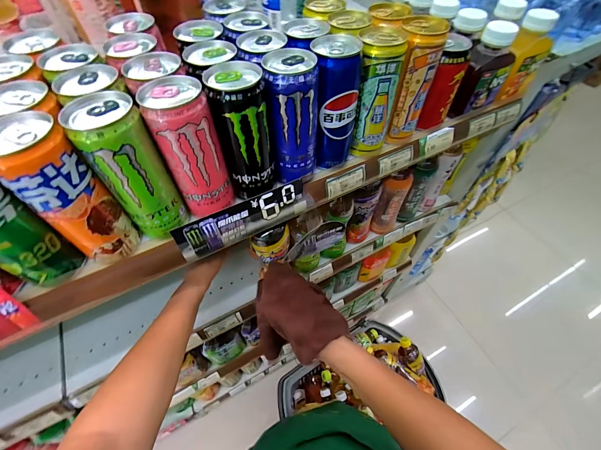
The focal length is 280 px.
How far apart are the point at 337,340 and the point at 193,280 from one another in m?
0.230

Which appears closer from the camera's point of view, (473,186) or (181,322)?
(181,322)

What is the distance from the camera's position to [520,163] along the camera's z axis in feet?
2.453

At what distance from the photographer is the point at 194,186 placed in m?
0.293

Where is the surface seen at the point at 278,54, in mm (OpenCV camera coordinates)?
(-21, -168, 281)

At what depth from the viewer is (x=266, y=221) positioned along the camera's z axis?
1.204 feet

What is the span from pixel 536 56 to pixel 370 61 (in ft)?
0.999

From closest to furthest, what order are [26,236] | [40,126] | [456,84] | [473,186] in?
[40,126] → [26,236] → [456,84] → [473,186]

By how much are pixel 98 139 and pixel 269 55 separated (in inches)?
6.73

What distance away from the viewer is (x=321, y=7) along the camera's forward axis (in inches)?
14.10

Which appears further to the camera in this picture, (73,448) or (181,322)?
(181,322)

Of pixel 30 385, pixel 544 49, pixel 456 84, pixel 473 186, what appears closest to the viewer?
pixel 456 84

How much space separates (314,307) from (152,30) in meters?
0.385

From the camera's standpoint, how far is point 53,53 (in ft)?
0.920

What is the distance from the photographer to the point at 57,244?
0.274 m

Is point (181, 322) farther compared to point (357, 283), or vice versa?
point (357, 283)

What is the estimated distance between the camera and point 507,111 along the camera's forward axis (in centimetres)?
47.8

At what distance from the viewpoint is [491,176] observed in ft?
2.378

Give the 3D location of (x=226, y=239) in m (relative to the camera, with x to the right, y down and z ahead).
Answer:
(-0.092, 0.018, 0.353)

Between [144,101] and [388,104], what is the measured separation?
0.263 m

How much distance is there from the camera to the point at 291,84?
26.7 centimetres

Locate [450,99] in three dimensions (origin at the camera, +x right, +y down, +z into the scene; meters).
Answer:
(0.208, -0.174, 0.396)

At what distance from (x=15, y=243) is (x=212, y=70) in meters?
0.228
